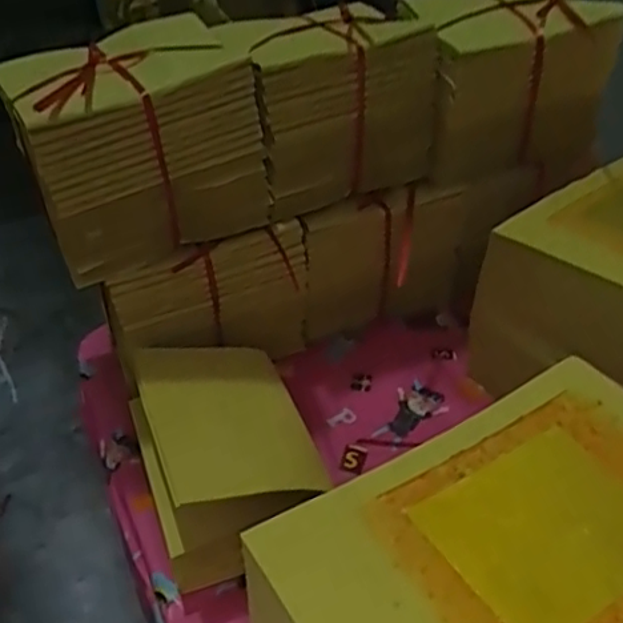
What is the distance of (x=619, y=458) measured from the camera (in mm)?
398

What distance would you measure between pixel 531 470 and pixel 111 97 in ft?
1.11

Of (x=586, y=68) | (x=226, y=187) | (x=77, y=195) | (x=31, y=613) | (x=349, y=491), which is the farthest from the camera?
(x=31, y=613)

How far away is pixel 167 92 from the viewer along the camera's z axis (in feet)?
1.59

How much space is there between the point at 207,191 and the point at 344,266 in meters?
0.15

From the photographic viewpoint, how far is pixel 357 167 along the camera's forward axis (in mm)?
604

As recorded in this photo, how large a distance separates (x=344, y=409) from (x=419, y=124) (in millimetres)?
244

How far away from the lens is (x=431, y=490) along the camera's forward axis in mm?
390

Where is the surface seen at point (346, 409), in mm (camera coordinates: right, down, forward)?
(29, 82, 625)

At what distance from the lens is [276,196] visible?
0.58 meters

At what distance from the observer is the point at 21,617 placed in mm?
1289

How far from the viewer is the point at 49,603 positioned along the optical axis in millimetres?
1304

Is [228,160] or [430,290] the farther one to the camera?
[430,290]

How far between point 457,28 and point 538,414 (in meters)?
0.34

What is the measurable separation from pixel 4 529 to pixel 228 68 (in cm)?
120.1

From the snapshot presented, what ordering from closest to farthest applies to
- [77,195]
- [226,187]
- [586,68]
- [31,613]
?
[77,195] < [226,187] < [586,68] < [31,613]

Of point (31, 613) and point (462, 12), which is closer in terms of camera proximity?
point (462, 12)

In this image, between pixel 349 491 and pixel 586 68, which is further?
pixel 586 68

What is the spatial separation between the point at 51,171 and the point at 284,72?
0.592 feet

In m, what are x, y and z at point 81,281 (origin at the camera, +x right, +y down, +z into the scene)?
(-0.170, -0.022, 0.550)

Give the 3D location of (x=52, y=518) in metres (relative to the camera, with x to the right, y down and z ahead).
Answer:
(-0.490, 0.392, 1.412)

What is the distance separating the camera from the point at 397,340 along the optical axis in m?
0.69

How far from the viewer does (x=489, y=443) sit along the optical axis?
1.347 ft
